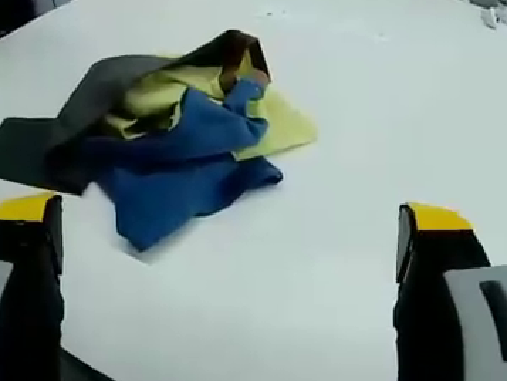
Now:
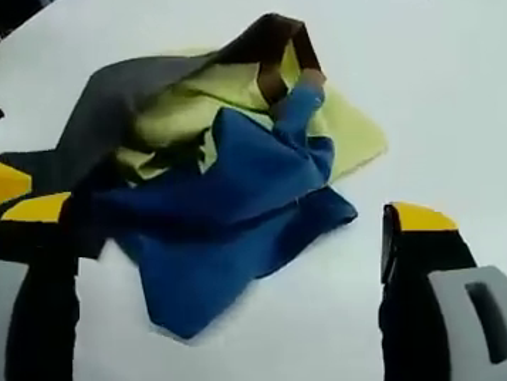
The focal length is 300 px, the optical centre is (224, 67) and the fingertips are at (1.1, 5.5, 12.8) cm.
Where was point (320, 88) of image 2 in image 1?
[262, 84]
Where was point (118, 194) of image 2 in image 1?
[106, 141]
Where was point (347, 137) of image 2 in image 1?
[283, 126]
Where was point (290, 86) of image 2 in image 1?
[239, 78]
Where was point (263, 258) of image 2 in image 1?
[207, 200]
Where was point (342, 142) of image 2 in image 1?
[278, 128]
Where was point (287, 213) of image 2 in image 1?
[227, 167]
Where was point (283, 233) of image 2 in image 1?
[223, 183]
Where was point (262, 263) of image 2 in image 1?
[205, 203]
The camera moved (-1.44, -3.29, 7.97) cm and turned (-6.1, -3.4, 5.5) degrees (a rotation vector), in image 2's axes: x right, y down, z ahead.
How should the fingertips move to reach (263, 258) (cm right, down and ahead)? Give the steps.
Match in image 1: (207, 200)
Lens distortion: too large to triangulate
Depth by eye: about 15.0 cm
Right of the camera: about 2.3 cm
Down from the camera: about 11.2 cm
Offset = (right, down, depth) - fingertips = (2.3, 11.2, 15.0) - (1.1, 5.5, 12.8) = (1.2, 5.7, 2.2) cm
Would the fingertips close on that exact spot? no
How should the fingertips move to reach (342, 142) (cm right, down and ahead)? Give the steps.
Match in image 1: (278, 128)
Lens distortion: too large to triangulate
Depth by eye: about 21.5 cm
Right of the camera: about 9.2 cm
Down from the camera: about 5.8 cm
Offset = (right, down, depth) - fingertips = (9.2, 5.8, 21.5) - (1.1, 5.5, 12.8) = (8.1, 0.3, 8.7) cm
Would the fingertips close on that exact spot? no
